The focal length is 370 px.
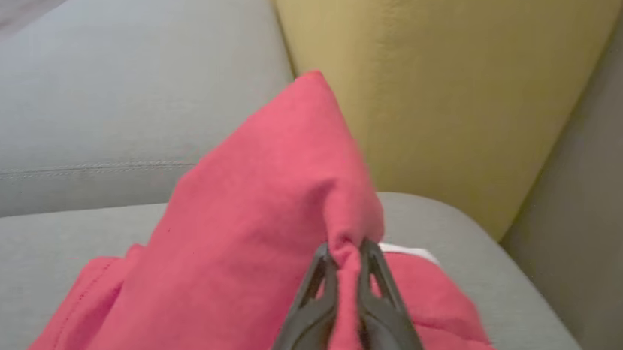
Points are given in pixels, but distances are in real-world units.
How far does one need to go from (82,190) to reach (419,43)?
1.324 ft

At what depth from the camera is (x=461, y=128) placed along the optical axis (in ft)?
1.431

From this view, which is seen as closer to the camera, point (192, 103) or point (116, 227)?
point (116, 227)

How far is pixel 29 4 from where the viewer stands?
231.3 centimetres

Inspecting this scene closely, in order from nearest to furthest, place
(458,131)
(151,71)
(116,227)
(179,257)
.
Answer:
(179,257) < (116,227) < (458,131) < (151,71)

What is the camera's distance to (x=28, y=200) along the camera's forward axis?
435 millimetres

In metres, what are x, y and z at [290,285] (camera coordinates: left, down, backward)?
(0.007, 0.039, -0.127)

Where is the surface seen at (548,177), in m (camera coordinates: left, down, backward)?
(-0.354, 0.002, -0.528)

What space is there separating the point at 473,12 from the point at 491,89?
8.9 cm

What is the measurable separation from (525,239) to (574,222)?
9.7cm

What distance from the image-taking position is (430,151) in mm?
450

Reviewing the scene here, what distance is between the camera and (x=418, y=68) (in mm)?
402

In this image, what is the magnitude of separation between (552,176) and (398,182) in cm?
24.6

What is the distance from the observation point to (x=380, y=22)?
40.2 centimetres

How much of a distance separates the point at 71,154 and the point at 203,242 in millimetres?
385

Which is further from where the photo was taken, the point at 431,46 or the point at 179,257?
the point at 431,46

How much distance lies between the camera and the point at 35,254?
27.8 cm

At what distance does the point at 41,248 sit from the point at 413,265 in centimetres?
27.1

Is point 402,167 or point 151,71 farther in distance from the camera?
point 151,71

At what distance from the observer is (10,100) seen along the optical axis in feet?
1.695

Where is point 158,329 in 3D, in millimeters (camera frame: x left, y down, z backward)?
(60, 60, -143)

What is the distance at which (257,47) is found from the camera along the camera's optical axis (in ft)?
2.504

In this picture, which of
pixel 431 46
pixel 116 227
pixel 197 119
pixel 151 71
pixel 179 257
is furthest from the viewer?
pixel 151 71
